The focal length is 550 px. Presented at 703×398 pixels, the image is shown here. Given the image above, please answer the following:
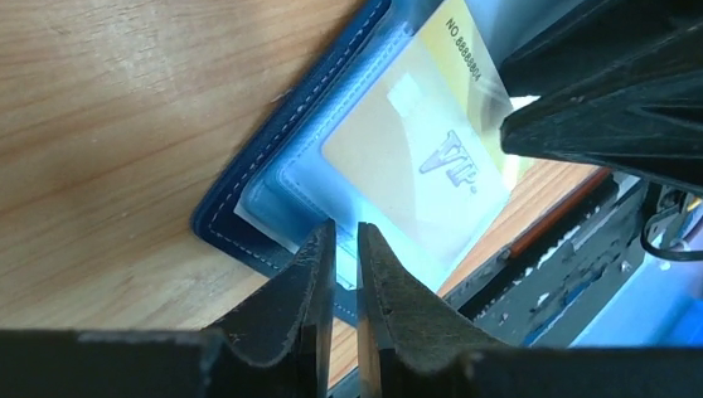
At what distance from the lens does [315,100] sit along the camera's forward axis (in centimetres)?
13.0

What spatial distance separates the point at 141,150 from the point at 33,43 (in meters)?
0.029

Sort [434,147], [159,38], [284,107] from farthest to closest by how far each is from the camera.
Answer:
[434,147]
[284,107]
[159,38]

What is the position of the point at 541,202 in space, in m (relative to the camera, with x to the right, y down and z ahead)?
(0.090, 0.001, 0.259)

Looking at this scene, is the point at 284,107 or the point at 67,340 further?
the point at 284,107

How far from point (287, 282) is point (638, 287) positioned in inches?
17.84

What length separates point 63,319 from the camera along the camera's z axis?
0.116 meters

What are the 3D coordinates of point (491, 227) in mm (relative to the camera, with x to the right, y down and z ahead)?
(60, 12, 234)

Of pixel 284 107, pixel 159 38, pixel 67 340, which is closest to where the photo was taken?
pixel 67 340

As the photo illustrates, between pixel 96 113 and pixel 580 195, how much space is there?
278 millimetres

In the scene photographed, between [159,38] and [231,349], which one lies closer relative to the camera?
[231,349]

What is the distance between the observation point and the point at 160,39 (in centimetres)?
10.4

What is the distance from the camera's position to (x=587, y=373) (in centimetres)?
3.3

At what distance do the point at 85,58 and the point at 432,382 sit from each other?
0.086 meters

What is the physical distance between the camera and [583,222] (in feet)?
1.032

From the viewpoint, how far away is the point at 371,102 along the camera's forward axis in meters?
0.134

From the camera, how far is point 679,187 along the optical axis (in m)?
0.152

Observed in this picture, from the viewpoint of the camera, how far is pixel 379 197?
0.500 feet

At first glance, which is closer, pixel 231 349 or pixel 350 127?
pixel 231 349

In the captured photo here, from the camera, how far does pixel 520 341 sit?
0.321 metres

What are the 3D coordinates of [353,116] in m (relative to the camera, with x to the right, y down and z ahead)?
(0.000, -0.020, 0.132)

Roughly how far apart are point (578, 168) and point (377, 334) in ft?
0.739

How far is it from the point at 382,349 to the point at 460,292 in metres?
0.201
